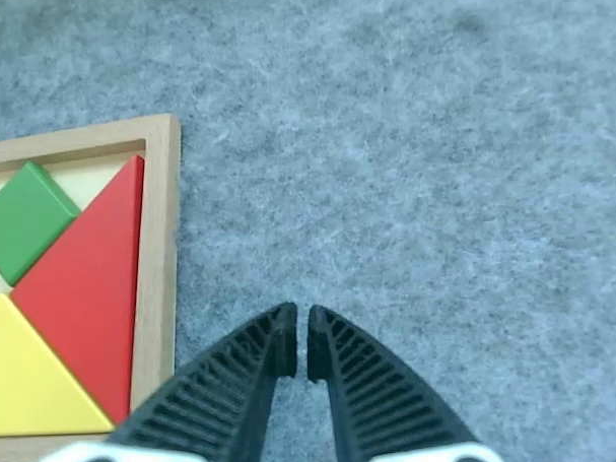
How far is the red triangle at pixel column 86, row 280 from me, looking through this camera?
16.5 cm
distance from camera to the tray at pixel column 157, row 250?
16.3 cm
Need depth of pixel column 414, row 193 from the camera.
15.4 cm
